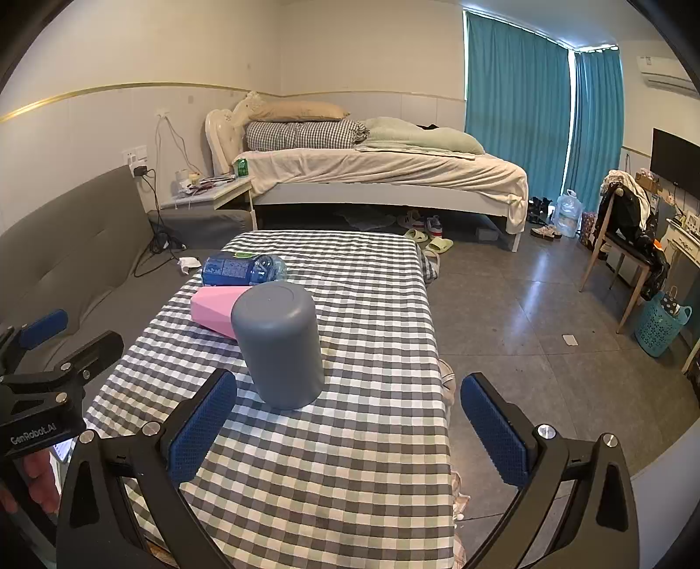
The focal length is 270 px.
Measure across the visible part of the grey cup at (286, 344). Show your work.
True span: about 6.4 cm
Opposite edges: (242, 355), (319, 337)
Span in pixels = sqrt((319 - 242)^2 + (355 - 337)^2) = 79 px
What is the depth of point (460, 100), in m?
2.31
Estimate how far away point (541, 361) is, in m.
0.87
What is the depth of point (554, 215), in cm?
219.8
